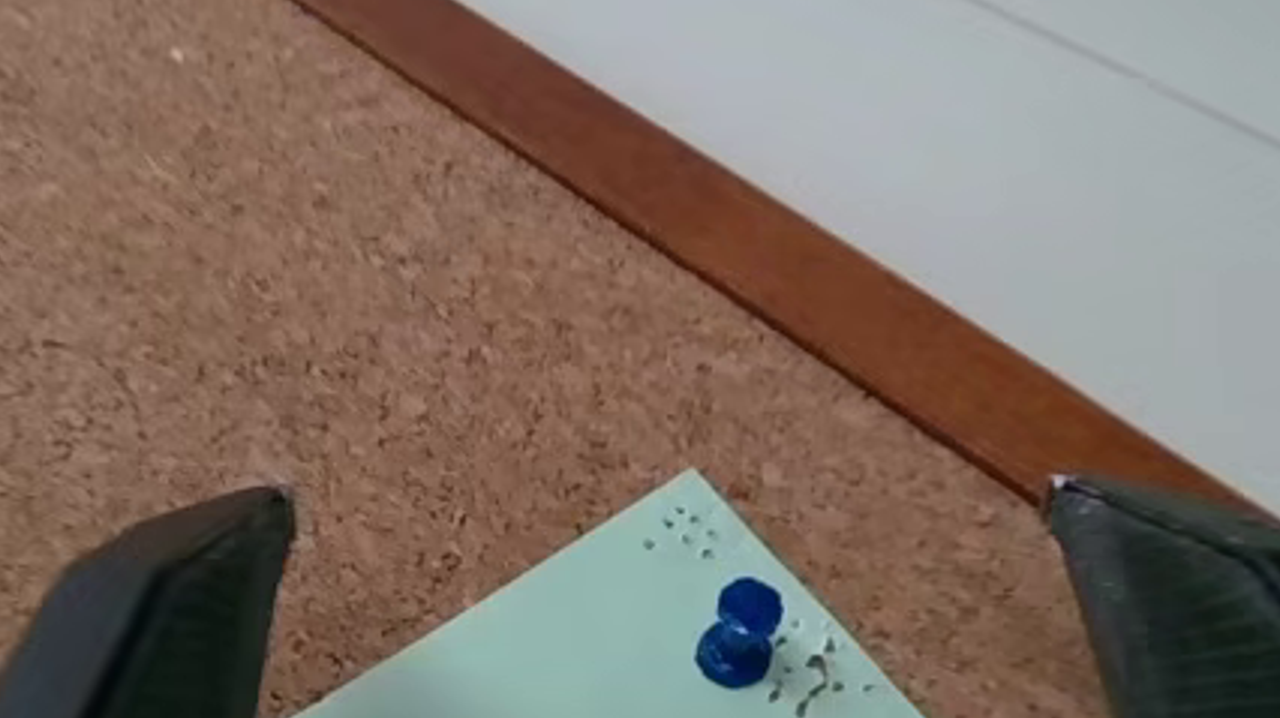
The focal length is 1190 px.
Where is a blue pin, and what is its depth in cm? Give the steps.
Location: (737, 635)
Edges: (723, 682), (764, 582)
Size in the image = sqrt((764 - 723)**2 + (682 - 582)**2) = 108 px
Actual size ~ 1.1 cm
Depth = focal length * actual size / size in the image = 1190 * 1.1 / 108 = 12.1 cm
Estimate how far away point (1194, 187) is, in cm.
17.5
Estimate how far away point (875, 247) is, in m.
0.164
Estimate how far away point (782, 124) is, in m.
0.179
